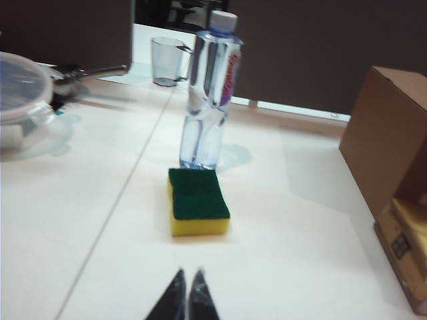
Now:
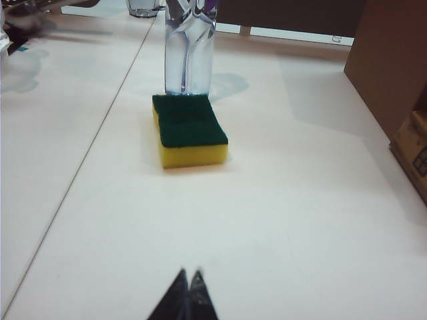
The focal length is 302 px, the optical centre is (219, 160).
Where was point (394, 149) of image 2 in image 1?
[377, 229]
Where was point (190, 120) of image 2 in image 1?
[199, 193]
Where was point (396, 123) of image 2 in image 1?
[380, 205]
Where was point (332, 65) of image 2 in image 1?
[328, 141]
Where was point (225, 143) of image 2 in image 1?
[228, 217]
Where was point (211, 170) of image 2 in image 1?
[214, 240]
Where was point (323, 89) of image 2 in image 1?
[318, 164]
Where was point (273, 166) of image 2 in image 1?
[269, 239]
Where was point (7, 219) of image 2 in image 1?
[40, 276]
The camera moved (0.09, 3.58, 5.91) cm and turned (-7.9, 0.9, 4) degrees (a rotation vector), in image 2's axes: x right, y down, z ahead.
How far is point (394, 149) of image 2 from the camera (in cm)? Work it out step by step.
In image 1: (377, 229)
Lens distortion: small
With the camera's turn undone = (377, 229) rotated by (7.9, -0.9, -4) degrees = (371, 175)
Disparity in y = 175 − 149 = 26 px
Pixels from centre = 175 − 160 = 15 px
Depth = (focal length × move down − pixels from centre × move ahead) / disparity = (302 × 3.58 − 15 × 5.91) / 26 = (1081.16 − 88.65) / 26 = 992.51 / 26 = 38.2 cm
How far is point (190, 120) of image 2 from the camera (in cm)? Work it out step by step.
In image 1: (199, 193)
Lens distortion: small
With the camera's turn undone = (199, 193) rotated by (7.9, -0.9, -4) degrees = (195, 153)
Disparity in y = 153 − 120 = 33 px
Pixels from centre = 153 − 160 = -7 px
Depth = (focal length × move down − pixels from centre × move ahead) / disparity = (302 × 3.58 − (-7) × 5.91) / 33 = (1081.16 − (-41.37)) / 33 = 1122.53 / 33 = 34.0 cm
